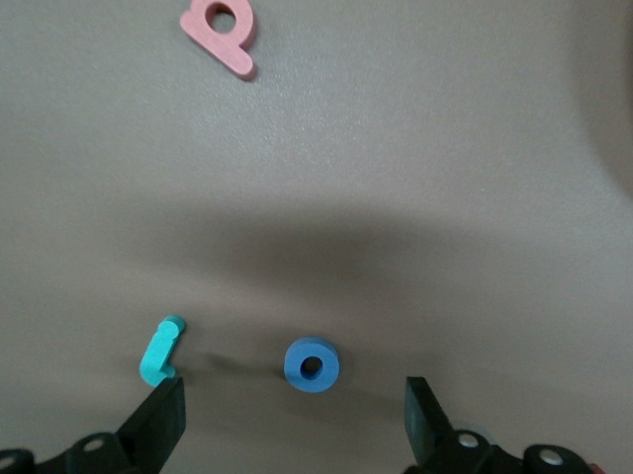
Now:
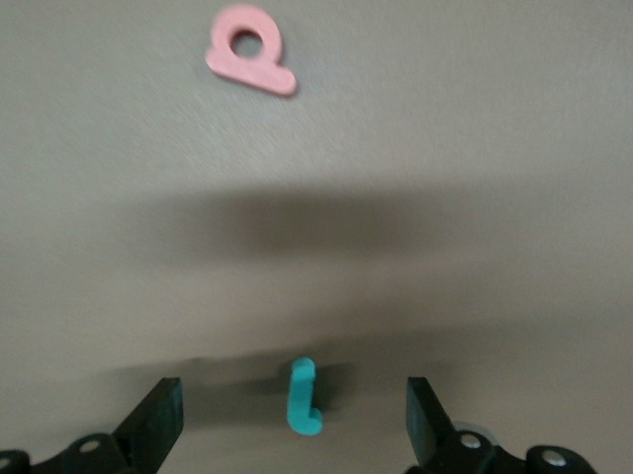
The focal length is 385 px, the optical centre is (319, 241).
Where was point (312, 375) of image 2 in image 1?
[178, 331]
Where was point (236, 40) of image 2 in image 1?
[217, 15]
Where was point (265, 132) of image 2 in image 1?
[214, 102]
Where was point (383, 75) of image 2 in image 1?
[334, 92]
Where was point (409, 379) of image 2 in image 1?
on the gripper
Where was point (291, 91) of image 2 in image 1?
[246, 74]
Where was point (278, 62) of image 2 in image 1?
[243, 46]
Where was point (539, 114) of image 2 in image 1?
[458, 177]
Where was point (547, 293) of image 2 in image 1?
[415, 338]
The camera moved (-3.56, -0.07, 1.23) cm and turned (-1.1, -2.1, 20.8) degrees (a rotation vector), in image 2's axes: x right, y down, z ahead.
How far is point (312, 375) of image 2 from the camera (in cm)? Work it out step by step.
Match in image 1: (178, 331)
Lens distortion: small
Without the rotation = (178, 331) rotated by (1.1, 2.1, -20.8) degrees = (233, 363)
Disparity in x = 233 - 312 = -79 px
Pixels from centre = 233 - 319 = -86 px
Depth = (focal length · move right - pixels from centre · move ahead) / disparity = (385 · (-3.56) - (-86) · 1.23) / (-79) = (-1370.6 - (-105.78)) / (-79) = -1264.82 / (-79) = 16.0 cm
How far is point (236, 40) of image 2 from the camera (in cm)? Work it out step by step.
Match in image 1: (217, 15)
Lens distortion: small
Without the rotation = (217, 15) rotated by (1.1, 2.1, -20.8) degrees = (156, 57)
Disparity in x = 156 - 236 = -80 px
Pixels from centre = 156 - 319 = -163 px
Depth = (focal length · move right - pixels from centre · move ahead) / disparity = (385 · (-3.56) - (-163) · 1.23) / (-80) = (-1370.6 - (-200.49)) / (-80) = -1170.11 / (-80) = 14.6 cm
